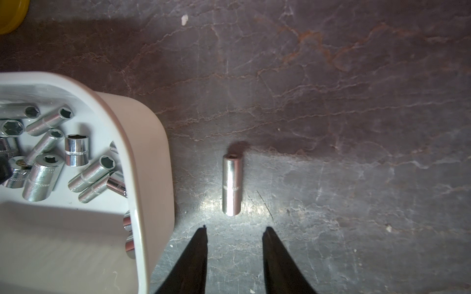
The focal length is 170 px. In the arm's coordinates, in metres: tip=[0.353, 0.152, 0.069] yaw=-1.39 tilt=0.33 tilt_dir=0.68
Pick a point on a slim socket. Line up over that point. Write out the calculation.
Slim socket: pixel (231, 184)
Where the gripper would land: (243, 196)
Gap right in the image ≈ -0.010 m
Gap up in the image ≈ 0.013 m
Image right, in the arm's axes = (cos(yaw), sin(yaw)) = (cos(-1.39), sin(-1.39)) = (0.180, -0.984)
Image up, in the arm's axes = (-sin(yaw), cos(yaw)) = (0.984, 0.180)
Move = gap right × image right + gap up × image up = -0.010 × (0.180, -0.984) + 0.013 × (0.984, 0.180) = (0.011, 0.012) m
Goal = tip + move = (0.353, 0.152) + (0.011, 0.012) = (0.364, 0.164) m
Distance to move = √(0.011² + 0.012²) = 0.016 m
Lined up to begin with (within 0.02 m)? 0.016 < 0.02, so yes
